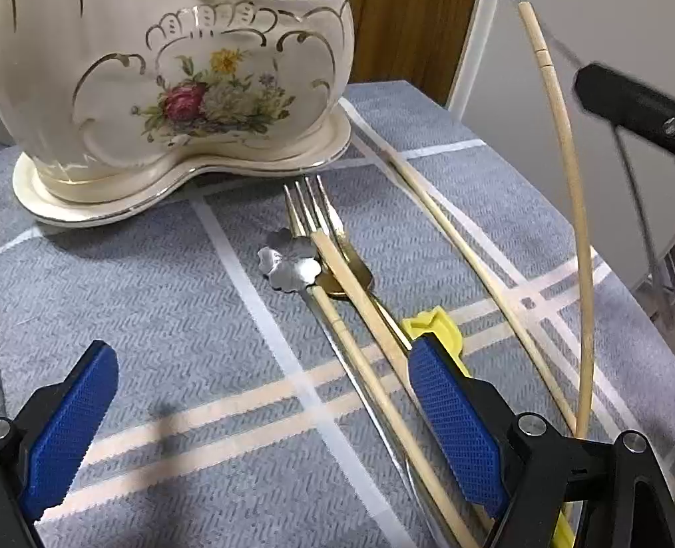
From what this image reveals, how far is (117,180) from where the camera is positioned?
0.155 meters

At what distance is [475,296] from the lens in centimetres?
19.2

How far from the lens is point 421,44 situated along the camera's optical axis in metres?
0.393

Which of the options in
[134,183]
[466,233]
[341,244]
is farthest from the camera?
[466,233]

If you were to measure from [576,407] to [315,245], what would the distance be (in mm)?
147

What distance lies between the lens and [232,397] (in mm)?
142

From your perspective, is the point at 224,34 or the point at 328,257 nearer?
the point at 224,34

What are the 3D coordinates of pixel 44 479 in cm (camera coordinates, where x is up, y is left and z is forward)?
(-4.2, 5.4, 5.7)

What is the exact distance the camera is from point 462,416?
89 millimetres

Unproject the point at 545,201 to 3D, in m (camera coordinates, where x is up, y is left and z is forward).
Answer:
(0.046, -0.147, 0.257)

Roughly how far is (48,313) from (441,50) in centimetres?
43.3

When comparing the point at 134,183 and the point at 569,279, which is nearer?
the point at 134,183

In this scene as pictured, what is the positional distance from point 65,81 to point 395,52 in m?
0.392

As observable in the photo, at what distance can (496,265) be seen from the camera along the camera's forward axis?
208 millimetres

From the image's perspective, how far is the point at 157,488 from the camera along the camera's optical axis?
11.4 cm

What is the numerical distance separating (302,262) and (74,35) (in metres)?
0.129

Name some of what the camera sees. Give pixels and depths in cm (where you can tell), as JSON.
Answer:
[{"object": "holder", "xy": [158, 74], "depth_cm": 12.5}, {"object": "flower-shaped spoon", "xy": [289, 261], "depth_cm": 18.0}, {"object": "gold fork", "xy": [317, 207], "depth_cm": 20.5}, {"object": "wooden chopstick", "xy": [580, 210]}, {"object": "yellow utensil", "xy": [431, 327]}, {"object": "grey cloth", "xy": [131, 300], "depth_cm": 15.6}]

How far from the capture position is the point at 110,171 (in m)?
0.149
